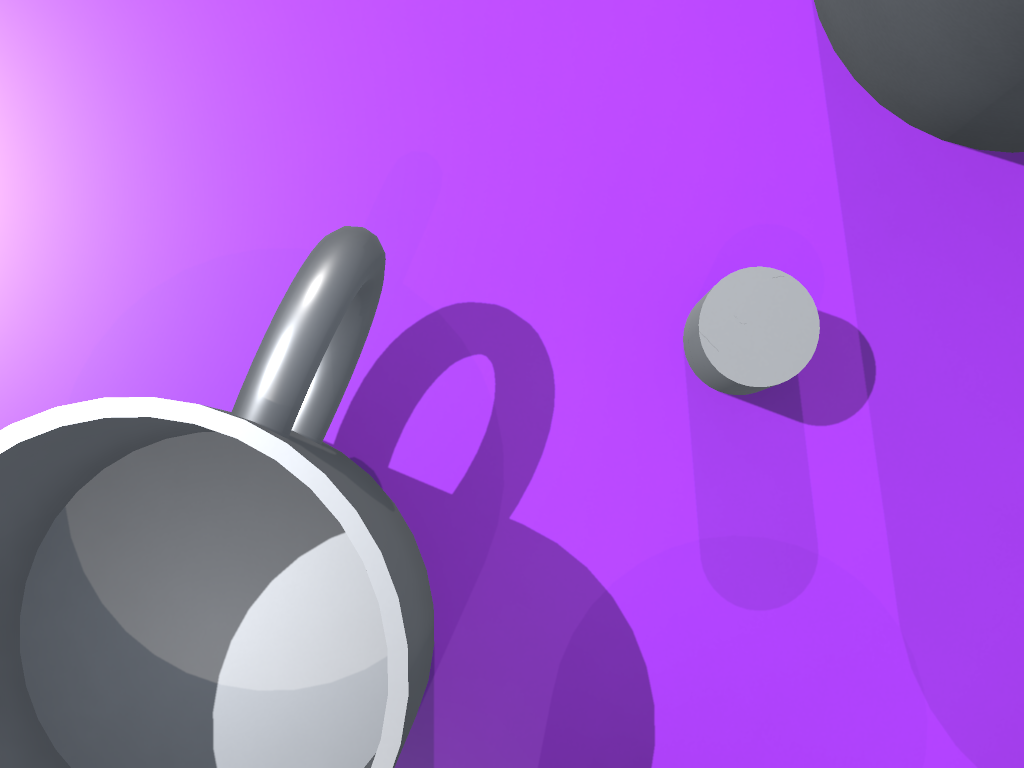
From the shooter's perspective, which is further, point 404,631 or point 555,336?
point 555,336

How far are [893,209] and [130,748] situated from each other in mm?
180

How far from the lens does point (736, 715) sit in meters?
0.323

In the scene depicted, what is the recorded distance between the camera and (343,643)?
1.049 ft

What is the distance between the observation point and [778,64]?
13.00 inches

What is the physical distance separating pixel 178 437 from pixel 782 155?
0.426ft

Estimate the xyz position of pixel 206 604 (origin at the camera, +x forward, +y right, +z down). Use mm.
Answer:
(320, -58, 42)

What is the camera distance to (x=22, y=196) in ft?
1.079

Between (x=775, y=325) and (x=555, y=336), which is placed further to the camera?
(x=555, y=336)

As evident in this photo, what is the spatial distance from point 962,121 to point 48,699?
204 millimetres

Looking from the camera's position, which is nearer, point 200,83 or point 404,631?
point 404,631

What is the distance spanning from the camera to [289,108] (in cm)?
33.0

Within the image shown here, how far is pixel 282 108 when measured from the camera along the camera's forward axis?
0.330 metres

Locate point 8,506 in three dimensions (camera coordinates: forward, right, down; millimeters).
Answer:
(284, -85, 21)

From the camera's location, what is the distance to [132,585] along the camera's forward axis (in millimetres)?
321

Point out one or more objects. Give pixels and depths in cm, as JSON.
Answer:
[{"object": "mug", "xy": [214, 565], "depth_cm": 32.1}]

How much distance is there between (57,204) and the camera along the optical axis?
329 millimetres

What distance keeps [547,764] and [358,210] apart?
11.4 centimetres
